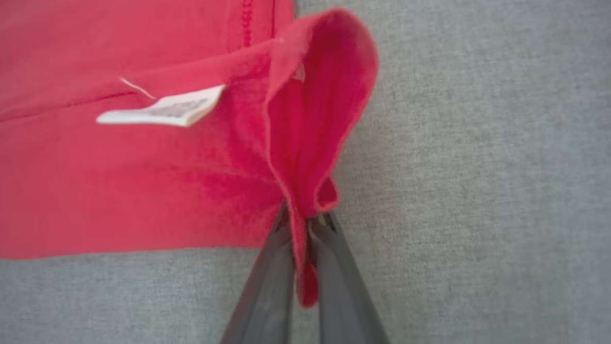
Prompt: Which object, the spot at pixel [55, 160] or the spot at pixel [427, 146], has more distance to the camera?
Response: The spot at pixel [55, 160]

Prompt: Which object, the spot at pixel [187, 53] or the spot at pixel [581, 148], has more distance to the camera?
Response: The spot at pixel [187, 53]

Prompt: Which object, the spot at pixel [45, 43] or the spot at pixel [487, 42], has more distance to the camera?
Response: The spot at pixel [45, 43]

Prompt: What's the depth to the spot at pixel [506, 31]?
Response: 10.4 cm

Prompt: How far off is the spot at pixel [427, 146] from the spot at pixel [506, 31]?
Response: 6.0 cm

